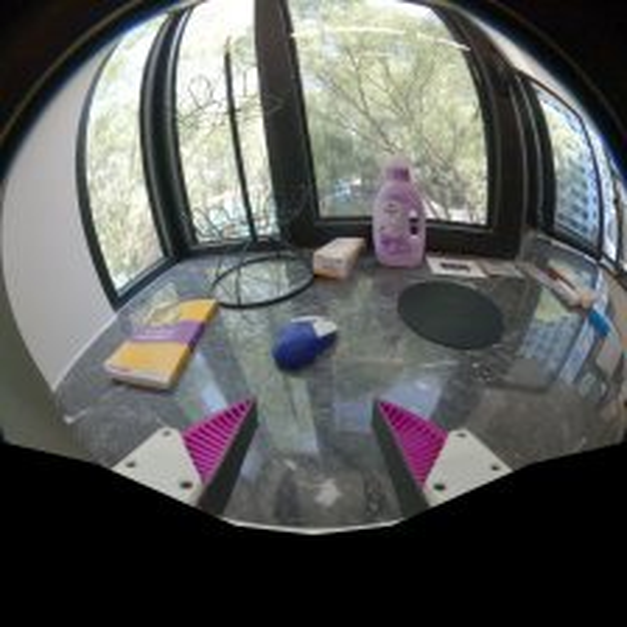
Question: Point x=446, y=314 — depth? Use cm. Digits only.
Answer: 38.9

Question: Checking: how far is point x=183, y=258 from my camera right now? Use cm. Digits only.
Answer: 84.1

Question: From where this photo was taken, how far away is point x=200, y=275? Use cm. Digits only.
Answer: 66.9

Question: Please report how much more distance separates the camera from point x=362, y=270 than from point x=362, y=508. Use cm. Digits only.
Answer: 40.6

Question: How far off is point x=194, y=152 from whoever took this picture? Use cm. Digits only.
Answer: 63.3

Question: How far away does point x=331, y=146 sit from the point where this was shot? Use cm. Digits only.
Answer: 57.0

